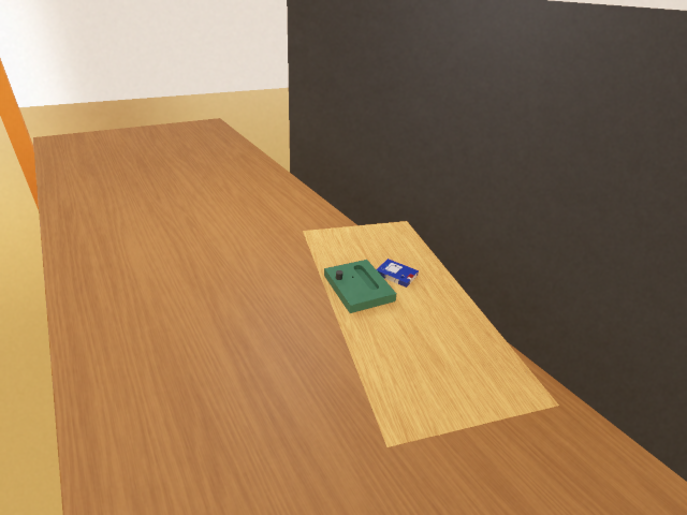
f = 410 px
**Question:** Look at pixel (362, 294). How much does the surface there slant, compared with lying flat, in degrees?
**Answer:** 0

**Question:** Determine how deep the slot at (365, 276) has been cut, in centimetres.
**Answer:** 1

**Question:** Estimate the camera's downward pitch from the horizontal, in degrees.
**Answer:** 34

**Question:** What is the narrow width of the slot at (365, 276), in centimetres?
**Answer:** 2

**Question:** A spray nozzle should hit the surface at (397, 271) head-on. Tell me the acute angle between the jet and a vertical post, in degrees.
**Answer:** 1

